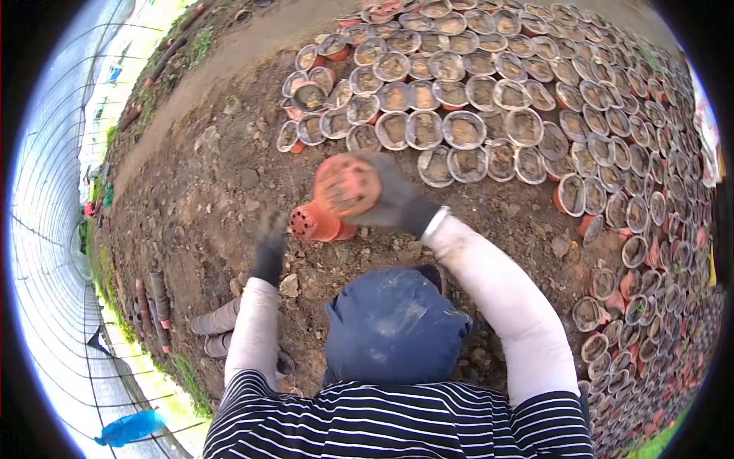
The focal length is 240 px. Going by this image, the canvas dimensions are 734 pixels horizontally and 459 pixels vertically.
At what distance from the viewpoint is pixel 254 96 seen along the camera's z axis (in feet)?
2.30

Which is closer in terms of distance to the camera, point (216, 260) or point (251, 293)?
point (251, 293)

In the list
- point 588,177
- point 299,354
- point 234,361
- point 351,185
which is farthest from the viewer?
point 299,354

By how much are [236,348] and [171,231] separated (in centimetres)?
110.8

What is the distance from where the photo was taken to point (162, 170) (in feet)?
3.32

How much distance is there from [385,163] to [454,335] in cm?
23.4

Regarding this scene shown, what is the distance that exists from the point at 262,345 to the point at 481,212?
21.95 inches

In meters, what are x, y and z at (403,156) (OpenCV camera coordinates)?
(0.086, -0.209, 0.598)

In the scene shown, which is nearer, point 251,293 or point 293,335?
point 251,293

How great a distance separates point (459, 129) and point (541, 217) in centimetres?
30.8

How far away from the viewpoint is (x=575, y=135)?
390 millimetres

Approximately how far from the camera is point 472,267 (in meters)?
0.27

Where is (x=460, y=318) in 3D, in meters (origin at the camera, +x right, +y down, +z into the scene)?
(0.098, 0.091, 0.234)

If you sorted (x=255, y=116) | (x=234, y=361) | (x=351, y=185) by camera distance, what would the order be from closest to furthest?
(x=351, y=185)
(x=234, y=361)
(x=255, y=116)

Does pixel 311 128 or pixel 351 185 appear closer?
pixel 351 185

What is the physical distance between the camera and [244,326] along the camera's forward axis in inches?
12.81

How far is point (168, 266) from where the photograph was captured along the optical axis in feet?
3.63

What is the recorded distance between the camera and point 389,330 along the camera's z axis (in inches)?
7.84

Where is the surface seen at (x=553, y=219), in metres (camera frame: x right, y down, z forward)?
(0.470, -0.041, 0.474)

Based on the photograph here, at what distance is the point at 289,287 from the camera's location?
2.342ft

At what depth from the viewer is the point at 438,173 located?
543 mm

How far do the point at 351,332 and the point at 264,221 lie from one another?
33.0cm

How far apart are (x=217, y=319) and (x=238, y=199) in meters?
0.53
